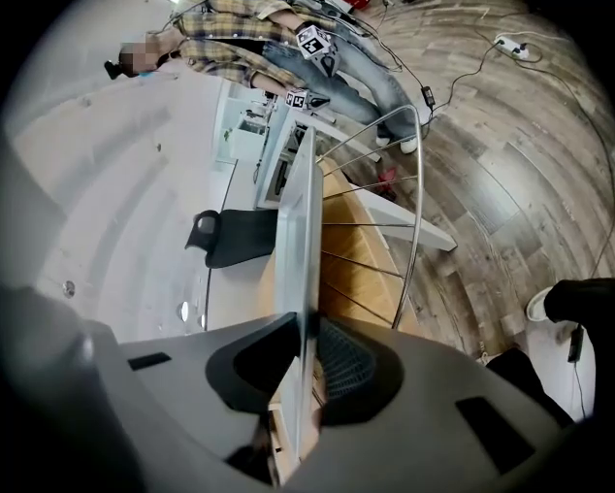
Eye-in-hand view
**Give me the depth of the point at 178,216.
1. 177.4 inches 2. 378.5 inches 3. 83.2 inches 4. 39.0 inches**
1.

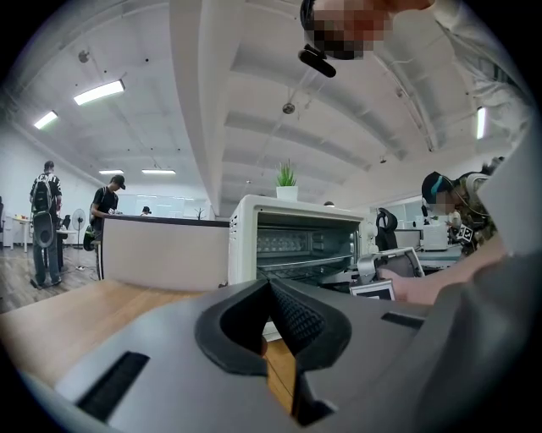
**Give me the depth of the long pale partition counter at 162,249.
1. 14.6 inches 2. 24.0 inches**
1.

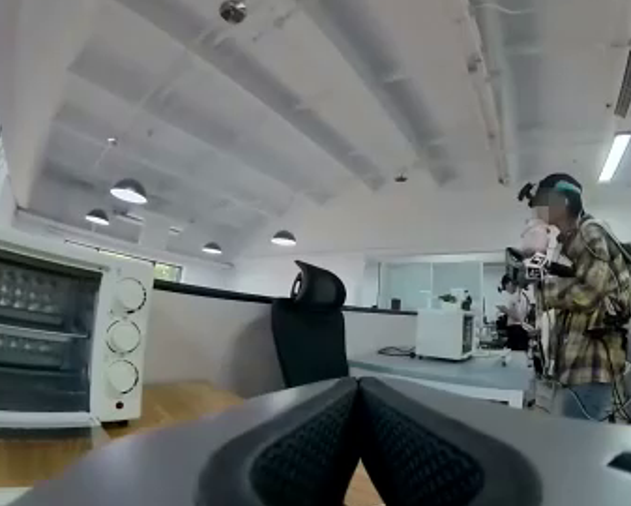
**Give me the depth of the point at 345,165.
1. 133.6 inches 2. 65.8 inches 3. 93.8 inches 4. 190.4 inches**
4.

